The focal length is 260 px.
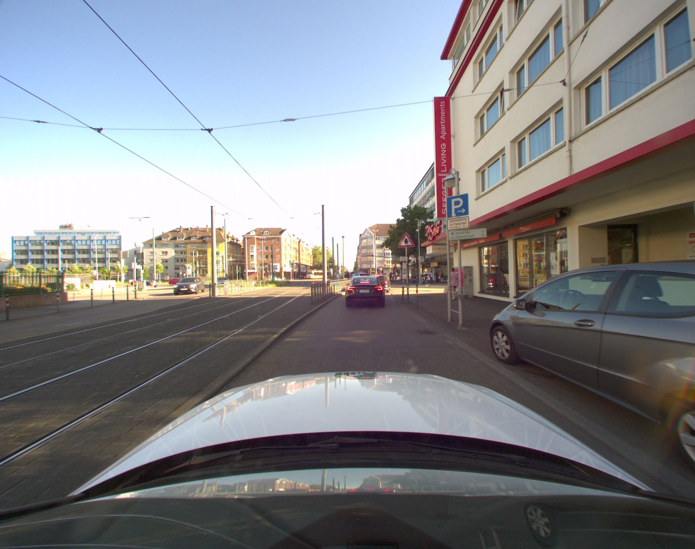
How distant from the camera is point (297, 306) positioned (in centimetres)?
1165

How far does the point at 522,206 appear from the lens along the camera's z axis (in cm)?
770

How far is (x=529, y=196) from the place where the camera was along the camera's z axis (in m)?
7.14

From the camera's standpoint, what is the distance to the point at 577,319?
2.80m

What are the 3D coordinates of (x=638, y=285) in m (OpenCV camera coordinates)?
(2.71, 0.11, 2.46)

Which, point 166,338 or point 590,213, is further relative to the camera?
point 590,213

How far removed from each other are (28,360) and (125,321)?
4482 millimetres

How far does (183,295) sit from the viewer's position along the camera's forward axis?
22510mm

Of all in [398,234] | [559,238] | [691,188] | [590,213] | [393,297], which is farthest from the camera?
[398,234]

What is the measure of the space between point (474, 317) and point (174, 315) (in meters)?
10.6

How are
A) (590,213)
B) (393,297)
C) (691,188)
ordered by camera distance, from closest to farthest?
(691,188) → (590,213) → (393,297)

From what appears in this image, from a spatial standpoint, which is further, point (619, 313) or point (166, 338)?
point (166, 338)

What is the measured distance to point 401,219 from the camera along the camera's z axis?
36.8 metres

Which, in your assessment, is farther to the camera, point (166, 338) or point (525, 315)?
point (166, 338)

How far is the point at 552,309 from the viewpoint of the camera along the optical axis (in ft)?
10.6

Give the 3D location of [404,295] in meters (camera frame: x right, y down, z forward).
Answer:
(3.47, 1.48, 17.25)

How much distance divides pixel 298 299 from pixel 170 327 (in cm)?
830

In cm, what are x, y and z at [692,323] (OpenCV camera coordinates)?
(248, 37, 190)

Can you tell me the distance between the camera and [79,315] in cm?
1133

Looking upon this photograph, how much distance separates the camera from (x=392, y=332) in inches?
269

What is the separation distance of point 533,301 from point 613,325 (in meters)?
1.30

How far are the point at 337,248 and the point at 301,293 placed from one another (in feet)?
79.0

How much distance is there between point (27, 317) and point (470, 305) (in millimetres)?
18649
